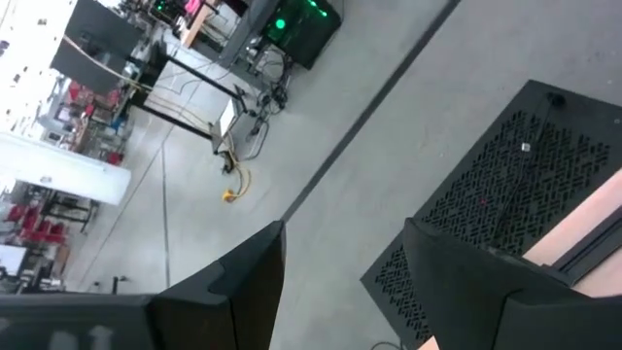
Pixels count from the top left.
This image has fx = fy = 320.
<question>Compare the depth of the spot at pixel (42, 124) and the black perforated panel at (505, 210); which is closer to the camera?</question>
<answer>the black perforated panel at (505, 210)</answer>
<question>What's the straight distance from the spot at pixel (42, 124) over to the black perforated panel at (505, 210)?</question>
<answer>5.77 m</answer>
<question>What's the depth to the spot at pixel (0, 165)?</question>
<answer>4.24 m</answer>
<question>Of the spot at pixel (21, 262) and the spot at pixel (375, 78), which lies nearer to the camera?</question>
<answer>the spot at pixel (375, 78)</answer>
